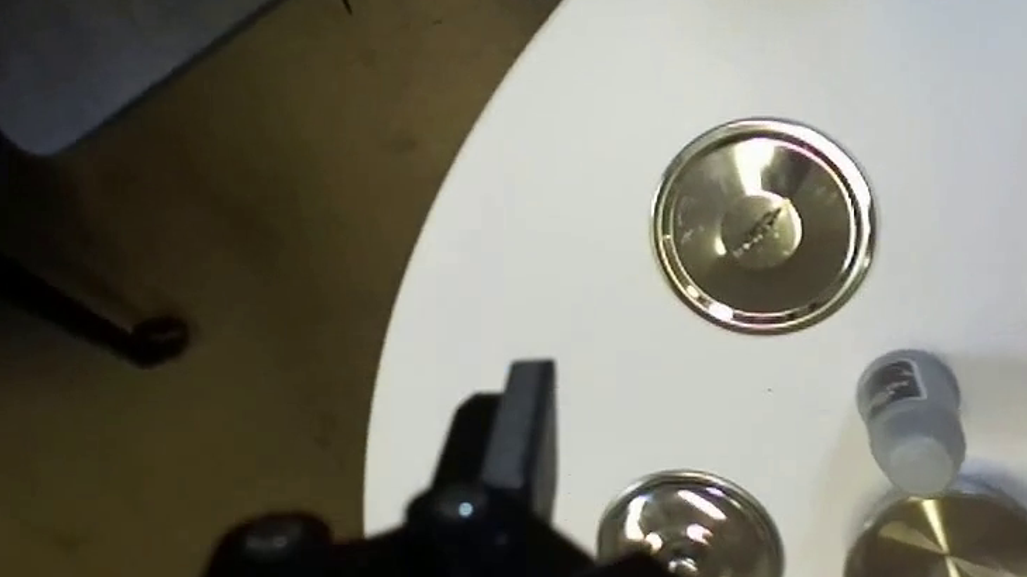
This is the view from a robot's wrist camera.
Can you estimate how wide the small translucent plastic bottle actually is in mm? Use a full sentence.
The span of the small translucent plastic bottle from edge to edge is 36 mm.
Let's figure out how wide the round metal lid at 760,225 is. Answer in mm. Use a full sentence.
From the image, the width of the round metal lid at 760,225 is estimated at 99 mm.
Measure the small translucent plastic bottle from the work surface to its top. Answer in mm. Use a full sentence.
In this pose, the height of the small translucent plastic bottle is 80 mm.
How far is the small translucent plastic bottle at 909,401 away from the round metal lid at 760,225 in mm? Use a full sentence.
The 3D distance between the small translucent plastic bottle at 909,401 and the round metal lid at 760,225 comes to 102 mm.
